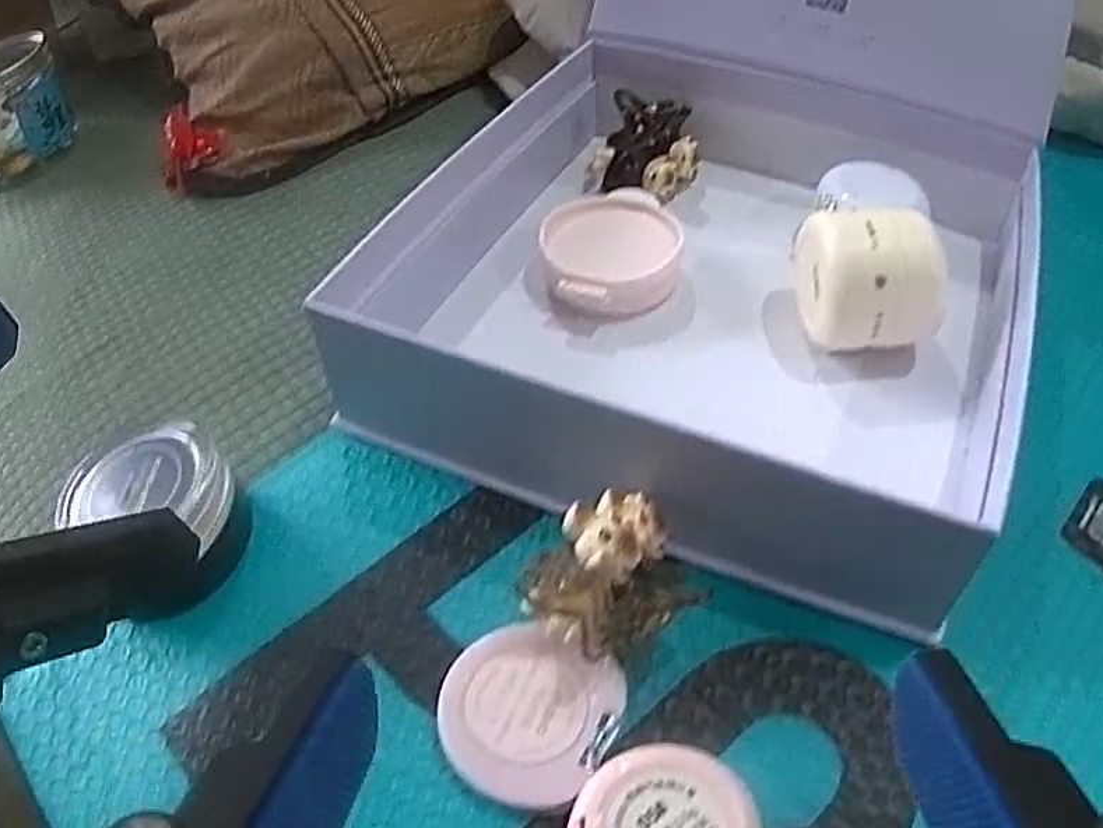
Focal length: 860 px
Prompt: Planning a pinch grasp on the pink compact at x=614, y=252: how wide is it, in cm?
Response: 5.8 cm.

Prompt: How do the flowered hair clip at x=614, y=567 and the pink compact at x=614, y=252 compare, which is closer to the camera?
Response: The flowered hair clip.

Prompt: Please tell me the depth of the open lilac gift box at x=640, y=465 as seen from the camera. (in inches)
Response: 9.7 in.

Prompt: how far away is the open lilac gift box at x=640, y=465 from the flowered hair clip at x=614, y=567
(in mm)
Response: 36 mm.

